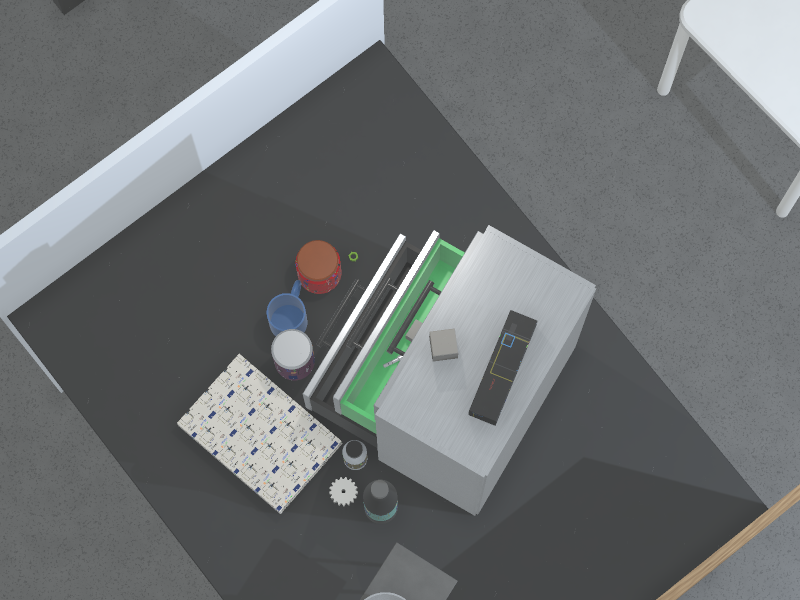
**Tell me how far it is between the gear at (340,488) and the cube at (443,345). (Unit: cm) No need to be exact. Don't use digits.**
fifty-four centimetres

**How far from the camera would you say the cube at (443,345) is? (Unit: cm) No need to be exact. Don't use digits.**
three hundred fifty-five centimetres

**Please verify whether the lens is less than 200 centimetres from the gear at (340,488). (yes/no)**
no

**Is the point at (467,142) or the point at (736,475) the nearer one?**
the point at (736,475)

**What's the spatial distance between the can at (293,354) and the bottle at (380,501)? (Unit: cm) No need to be exact. Don't use digits.**
thirty-three centimetres

**The can at (293,354) — depth? (Unit: cm) No need to be exact. Don't use digits.**
three hundred ninety-five centimetres

**Nearer to camera: the bottle at (380,501), or the point at (750,163)?**
the bottle at (380,501)

**Find the distance between the point at (670,37) and the camera. (Unit: cm) No need to be exact. Don't use digits.**
four hundred ninety-six centimetres

